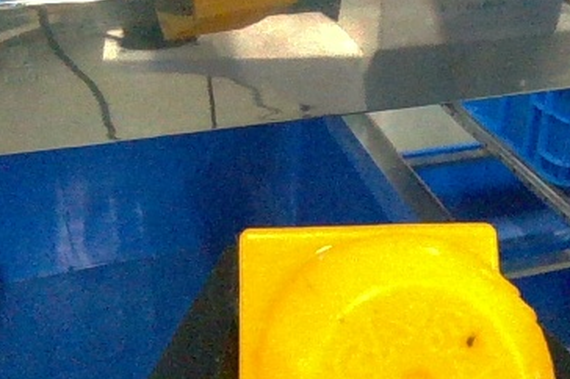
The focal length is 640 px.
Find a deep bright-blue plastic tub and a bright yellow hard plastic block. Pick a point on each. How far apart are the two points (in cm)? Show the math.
Deep bright-blue plastic tub: at (38, 271), depth ≈ 61.8 cm
Bright yellow hard plastic block: at (395, 362), depth ≈ 6.0 cm
Difference across the image ≈ 27.9 cm
Depth difference = 61.8 - 6.0 = 55.8 cm
Distance = √(difference across the image² + depth difference²) = √(27.9² + 55.8²) = 62.4 cm
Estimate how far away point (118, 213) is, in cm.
61.5
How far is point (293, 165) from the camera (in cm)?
62.7
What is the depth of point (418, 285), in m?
0.064
